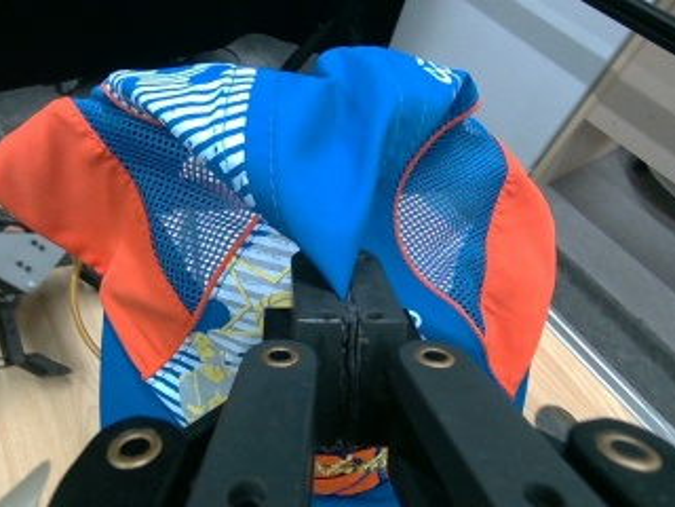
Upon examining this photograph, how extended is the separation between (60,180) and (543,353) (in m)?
0.529

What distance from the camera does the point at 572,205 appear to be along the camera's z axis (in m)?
1.645

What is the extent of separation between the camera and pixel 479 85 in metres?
1.553

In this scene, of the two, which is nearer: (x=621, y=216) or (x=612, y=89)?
(x=612, y=89)

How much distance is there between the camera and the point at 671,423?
4.001 ft

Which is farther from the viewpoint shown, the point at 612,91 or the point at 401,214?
the point at 612,91

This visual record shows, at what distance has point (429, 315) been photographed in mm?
127

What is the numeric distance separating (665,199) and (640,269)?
42.2 centimetres

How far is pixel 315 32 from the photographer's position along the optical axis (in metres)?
1.532

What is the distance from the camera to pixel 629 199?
5.678 feet

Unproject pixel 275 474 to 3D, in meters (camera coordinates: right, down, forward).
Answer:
(-0.007, 0.023, 0.048)

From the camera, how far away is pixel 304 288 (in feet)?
0.305

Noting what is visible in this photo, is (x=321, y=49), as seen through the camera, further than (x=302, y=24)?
No

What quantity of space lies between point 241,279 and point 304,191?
0.120ft

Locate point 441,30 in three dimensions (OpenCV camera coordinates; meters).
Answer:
(0.346, -0.744, 1.565)

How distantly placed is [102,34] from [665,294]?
1.907m

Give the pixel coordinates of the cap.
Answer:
(290, 180)

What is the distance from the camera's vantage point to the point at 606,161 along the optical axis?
184.5cm
